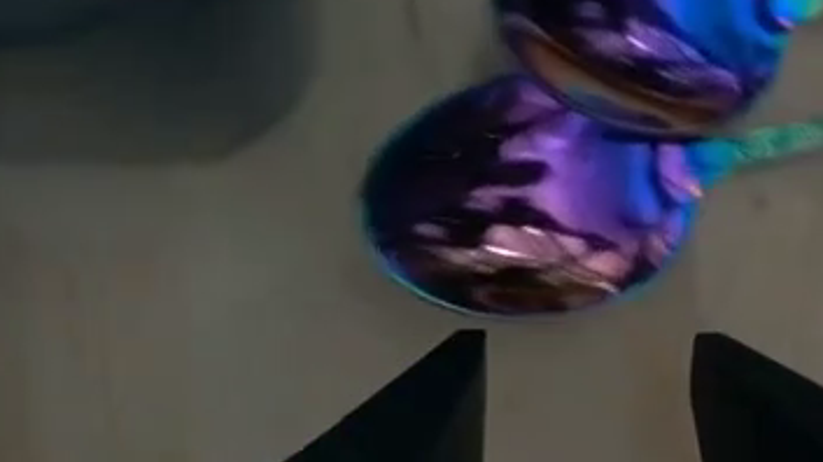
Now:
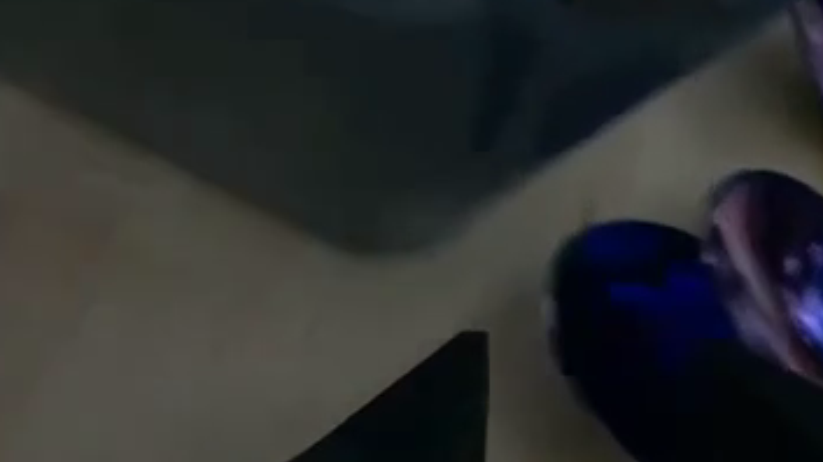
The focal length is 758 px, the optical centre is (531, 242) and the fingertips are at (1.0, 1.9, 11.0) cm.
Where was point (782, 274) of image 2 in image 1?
[577, 27]
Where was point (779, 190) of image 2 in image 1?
out of view
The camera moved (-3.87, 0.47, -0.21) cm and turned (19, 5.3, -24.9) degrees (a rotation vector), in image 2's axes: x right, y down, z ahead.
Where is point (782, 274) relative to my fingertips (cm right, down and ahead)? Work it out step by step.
Match in image 1: (577, 27)
Lens distortion: small
With the camera's turn undone = (577, 27) rotated by (-19, -5.3, 24.9) degrees = (538, 300)
Parallax in x = 538 − 782 = -244 px
Pixels from centre = 538 − 531 = 7 px
Depth = (focal length × move right − pixels from centre × move ahead) ÷ parallax = (758 × (-3.87) − 7 × (-0.21)) ÷ (-244) = (-2933.46 − (-1.47)) ÷ (-244) = -2931.99 ÷ (-244) = 12.0 cm
Right of the camera = (x − centre x) × depth ÷ focal length = (782 − 531) × 12.0 ÷ 758 = 4.0 cm
Down from the camera = (y − centre y) × depth ÷ focal length = (274 − 242) × 12.0 ÷ 758 = 0.5 cm
From the fingertips = (right, down, depth) − fingertips = (4.0, 0.5, 12.0) − (1.0, 1.9, 11.0) = (3.0, -1.4, 1.0) cm
If I closed now, would that point be between the fingertips? maybe
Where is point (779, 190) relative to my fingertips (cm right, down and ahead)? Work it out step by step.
Match in image 1: out of view, so can't triangulate
Estimated depth ≈ 12.3 cm
Right of the camera = (x − centre x) × depth ÷ focal length = (779 − 531) × 12.3 ÷ 758 = 4.0 cm
Down from the camera = (y − centre y) × depth ÷ focal length = (190 − 242) × 12.3 ÷ 758 = -0.8 cm
From the fingertips = (right, down, depth) − fingertips = (4.0, -0.8, 12.3) − (1.0, 1.9, 11.0) = (3.0, -2.7, 1.3) cm
If I closed now, would that point be between the fingertips? no
